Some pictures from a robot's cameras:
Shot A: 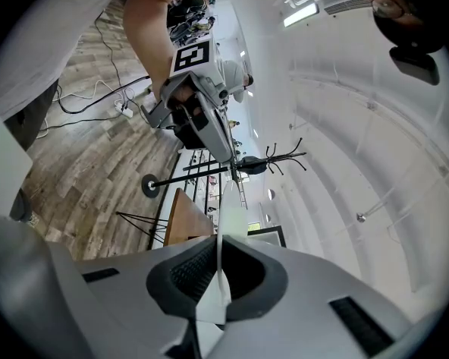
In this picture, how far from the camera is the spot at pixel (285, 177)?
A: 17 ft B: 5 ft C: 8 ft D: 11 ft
A: 17 ft
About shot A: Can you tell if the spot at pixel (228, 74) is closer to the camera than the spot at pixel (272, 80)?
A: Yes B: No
A: Yes
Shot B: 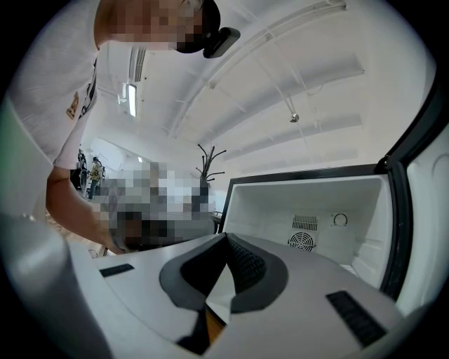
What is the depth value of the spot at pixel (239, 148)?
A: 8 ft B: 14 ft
B: 14 ft
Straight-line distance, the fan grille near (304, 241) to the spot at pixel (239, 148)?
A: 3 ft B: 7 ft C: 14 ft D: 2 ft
C: 14 ft
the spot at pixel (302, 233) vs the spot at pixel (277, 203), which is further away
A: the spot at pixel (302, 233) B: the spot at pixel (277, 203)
B: the spot at pixel (277, 203)
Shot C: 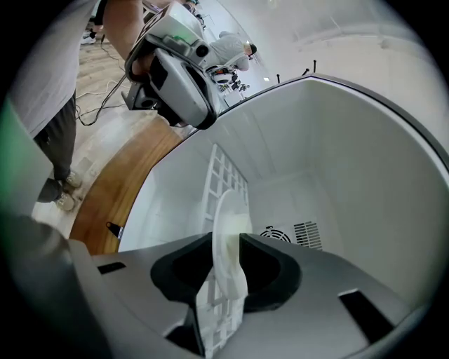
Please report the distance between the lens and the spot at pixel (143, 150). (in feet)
1 ft
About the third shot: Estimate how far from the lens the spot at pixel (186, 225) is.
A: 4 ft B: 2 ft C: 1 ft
C: 1 ft
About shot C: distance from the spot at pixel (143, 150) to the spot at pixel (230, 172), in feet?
1 ft
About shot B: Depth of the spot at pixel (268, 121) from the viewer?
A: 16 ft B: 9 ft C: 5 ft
B: 9 ft
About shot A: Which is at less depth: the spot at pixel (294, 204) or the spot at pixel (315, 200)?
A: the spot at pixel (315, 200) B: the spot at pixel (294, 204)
A: the spot at pixel (315, 200)
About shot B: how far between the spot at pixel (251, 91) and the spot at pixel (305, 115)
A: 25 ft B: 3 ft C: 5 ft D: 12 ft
C: 5 ft
